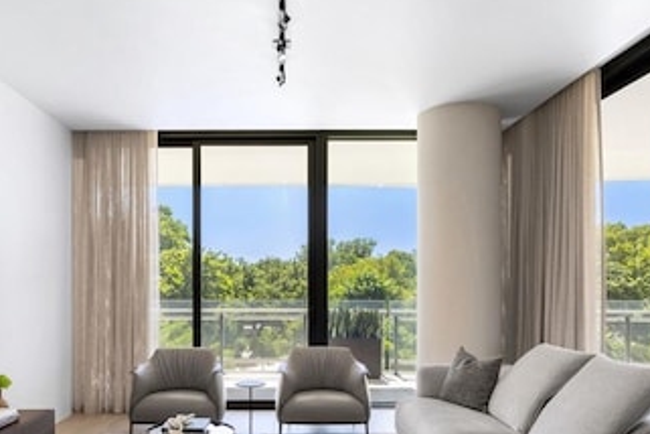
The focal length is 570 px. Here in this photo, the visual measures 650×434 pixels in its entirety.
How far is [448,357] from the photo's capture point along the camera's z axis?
16.2ft

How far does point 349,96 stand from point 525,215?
1965mm

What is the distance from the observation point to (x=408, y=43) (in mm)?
3879

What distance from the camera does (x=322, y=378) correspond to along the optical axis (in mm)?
4667

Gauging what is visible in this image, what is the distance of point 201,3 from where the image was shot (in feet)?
10.8

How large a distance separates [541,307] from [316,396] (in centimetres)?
208

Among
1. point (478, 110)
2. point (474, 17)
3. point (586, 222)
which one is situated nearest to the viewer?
point (474, 17)

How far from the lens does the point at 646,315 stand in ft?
12.9

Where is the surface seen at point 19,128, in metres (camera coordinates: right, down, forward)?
(-2.44, -0.68, 4.68)

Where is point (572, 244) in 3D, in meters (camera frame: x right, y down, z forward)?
(1.92, 0.23, 4.48)

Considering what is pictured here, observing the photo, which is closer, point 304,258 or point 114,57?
point 114,57

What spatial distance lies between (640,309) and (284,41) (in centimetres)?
302

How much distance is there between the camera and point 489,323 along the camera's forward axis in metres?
4.96

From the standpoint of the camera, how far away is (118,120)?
543 centimetres

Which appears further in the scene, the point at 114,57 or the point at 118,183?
the point at 118,183

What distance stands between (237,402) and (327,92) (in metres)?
3.16

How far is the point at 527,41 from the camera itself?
3.87 m

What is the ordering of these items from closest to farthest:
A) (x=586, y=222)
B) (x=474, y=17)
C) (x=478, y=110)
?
(x=474, y=17), (x=586, y=222), (x=478, y=110)

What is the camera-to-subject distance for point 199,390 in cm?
459

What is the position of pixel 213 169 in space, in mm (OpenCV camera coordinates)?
(-1136, -459, 5963)

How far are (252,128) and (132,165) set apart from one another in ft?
4.01

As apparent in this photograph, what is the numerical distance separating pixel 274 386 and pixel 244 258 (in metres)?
1.35
